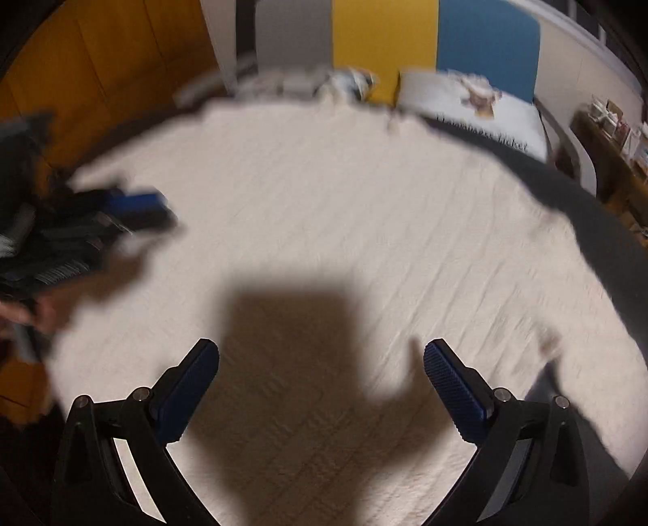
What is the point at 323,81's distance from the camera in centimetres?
60.3

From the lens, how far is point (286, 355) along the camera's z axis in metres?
0.136

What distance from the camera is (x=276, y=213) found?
19.4cm

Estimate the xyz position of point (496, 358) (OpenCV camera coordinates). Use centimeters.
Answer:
(10.7, 5.3, 11.6)

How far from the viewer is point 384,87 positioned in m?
0.696

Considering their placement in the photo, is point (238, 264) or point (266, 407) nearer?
point (266, 407)

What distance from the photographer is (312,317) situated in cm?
14.7

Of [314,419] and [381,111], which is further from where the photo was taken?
[381,111]

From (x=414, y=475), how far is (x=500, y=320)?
108 millimetres

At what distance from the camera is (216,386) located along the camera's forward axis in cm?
12.9

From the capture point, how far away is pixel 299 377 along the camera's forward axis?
0.129 metres

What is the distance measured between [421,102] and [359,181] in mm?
558

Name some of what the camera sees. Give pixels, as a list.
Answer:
- dark grey bench [600,227]

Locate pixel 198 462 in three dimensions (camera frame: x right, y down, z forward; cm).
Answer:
(-7.3, 11.5, 10.2)

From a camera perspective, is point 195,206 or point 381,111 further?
point 381,111

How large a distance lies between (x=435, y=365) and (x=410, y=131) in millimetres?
256

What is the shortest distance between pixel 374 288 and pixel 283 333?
62mm

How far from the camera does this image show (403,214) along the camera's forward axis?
0.592 feet
